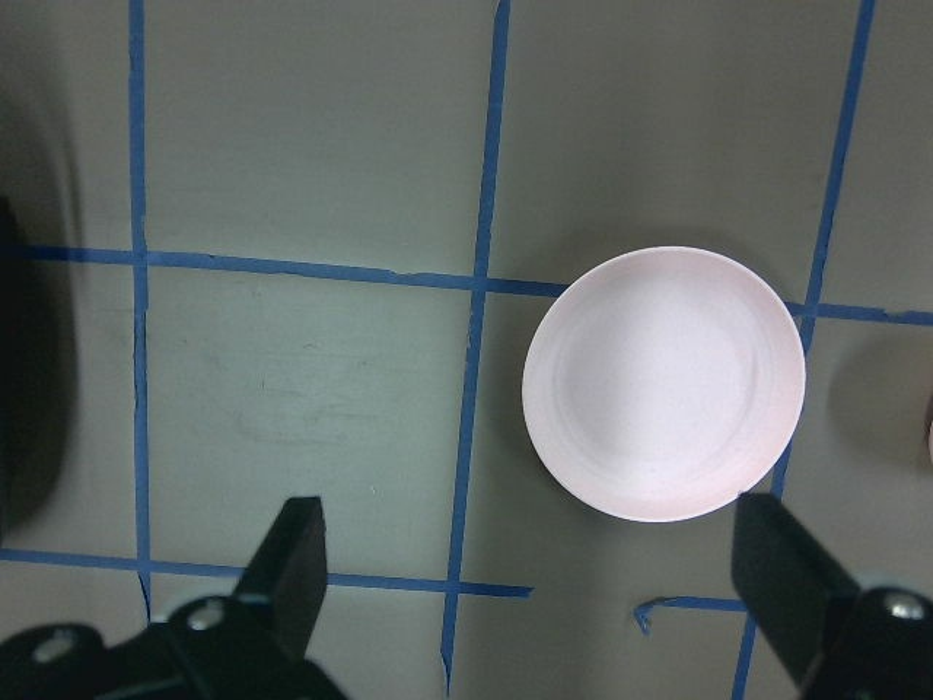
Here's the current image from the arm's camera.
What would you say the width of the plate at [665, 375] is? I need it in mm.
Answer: From the image, the width of the plate at [665, 375] is estimated at 194 millimeters.
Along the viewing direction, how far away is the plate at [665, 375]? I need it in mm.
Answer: The camera is separated from the plate at [665, 375] by 491 millimeters.
